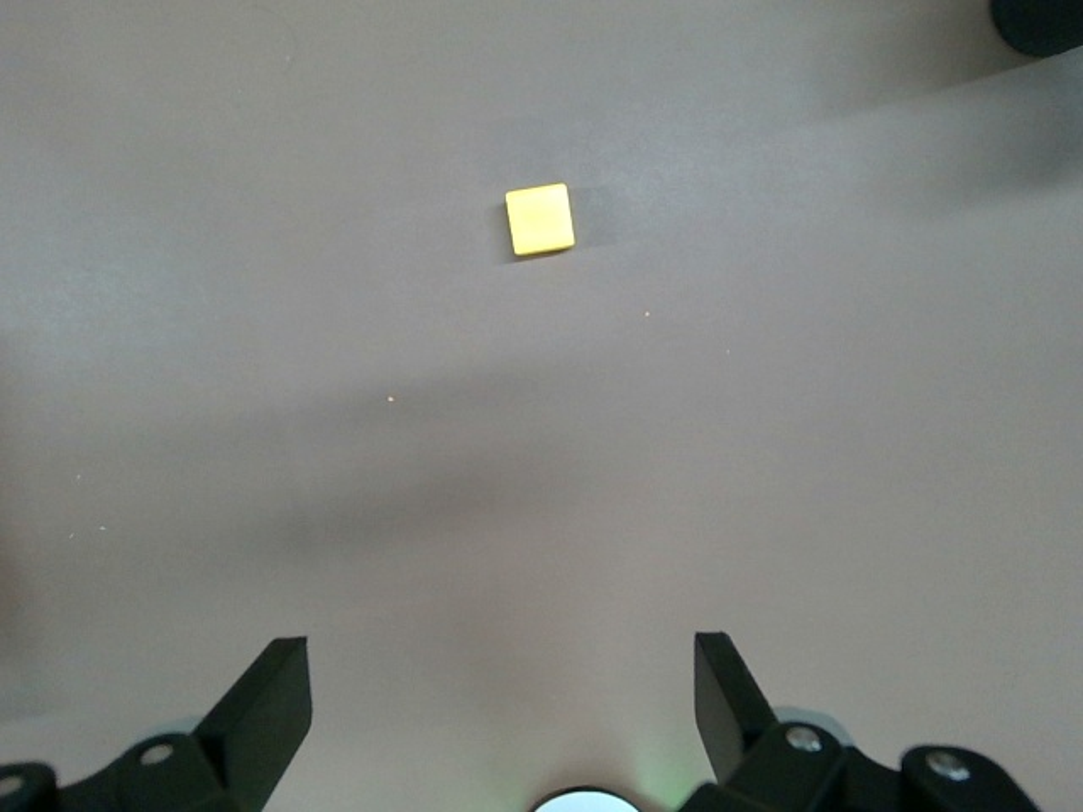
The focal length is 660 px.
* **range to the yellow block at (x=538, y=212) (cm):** 52.6
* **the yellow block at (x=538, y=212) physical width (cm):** 5.0
